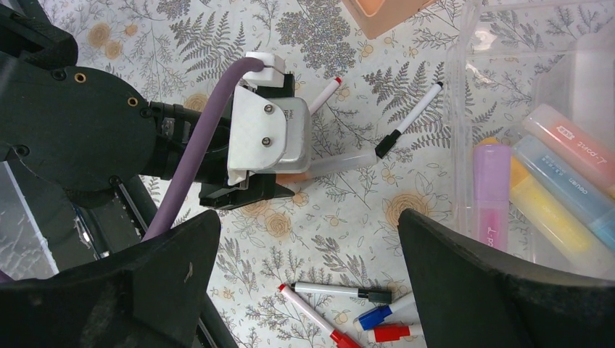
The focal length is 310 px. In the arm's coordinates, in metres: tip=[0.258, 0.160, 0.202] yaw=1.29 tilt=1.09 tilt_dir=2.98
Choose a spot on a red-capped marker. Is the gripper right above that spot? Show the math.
Red-capped marker: pixel (385, 333)
Where the gripper would land: (350, 230)
Error right in the picture ≈ 0.032 m
Error up in the picture ≈ -0.100 m
Picture right, in the arm's axes = (cos(yaw), sin(yaw)) = (cos(1.29), sin(1.29)) = (0.277, 0.961)
Picture up, in the arm's axes = (-sin(yaw), cos(yaw)) = (-0.961, 0.277)
Move = error right × picture right + error up × picture up = 0.032 × (0.277, 0.961) + (-0.100) × (-0.961, 0.277) = (0.105, 0.003) m
Goal = tip + move = (0.258, 0.160) + (0.105, 0.003) = (0.363, 0.163) m
Length of the move = √(0.105² + 0.003²) = 0.105 m
Lined up (within 0.02 m)? 0.105 ≥ 0.02, so no
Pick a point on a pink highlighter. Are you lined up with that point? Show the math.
Pink highlighter: pixel (492, 154)
Where the gripper would land: (350, 230)
Error right in the picture ≈ 0.111 m
Error up in the picture ≈ 0.048 m
Picture right, in the arm's axes = (cos(yaw), sin(yaw)) = (cos(1.29), sin(1.29)) = (0.277, 0.961)
Picture up, in the arm's axes = (-sin(yaw), cos(yaw)) = (-0.961, 0.277)
Move = error right × picture right + error up × picture up = 0.111 × (0.277, 0.961) + 0.048 × (-0.961, 0.277) = (-0.015, 0.120) m
Goal = tip + move = (0.258, 0.160) + (-0.015, 0.120) = (0.243, 0.280) m
Length of the move = √((-0.015)² + 0.120²) = 0.121 m
Lined up (within 0.02 m)? 0.121 ≥ 0.02, so no
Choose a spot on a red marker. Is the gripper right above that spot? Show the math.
Red marker: pixel (295, 300)
Where the gripper would land: (350, 230)
Error right in the picture ≈ -0.059 m
Error up in the picture ≈ -0.073 m
Picture right, in the arm's axes = (cos(yaw), sin(yaw)) = (cos(1.29), sin(1.29)) = (0.277, 0.961)
Picture up, in the arm's axes = (-sin(yaw), cos(yaw)) = (-0.961, 0.277)
Move = error right × picture right + error up × picture up = -0.059 × (0.277, 0.961) + (-0.073) × (-0.961, 0.277) = (0.054, -0.077) m
Goal = tip + move = (0.258, 0.160) + (0.054, -0.077) = (0.312, 0.083) m
Length of the move = √(0.054² + (-0.077)²) = 0.094 m
Lined up (within 0.02 m)? 0.094 ≥ 0.02, so no
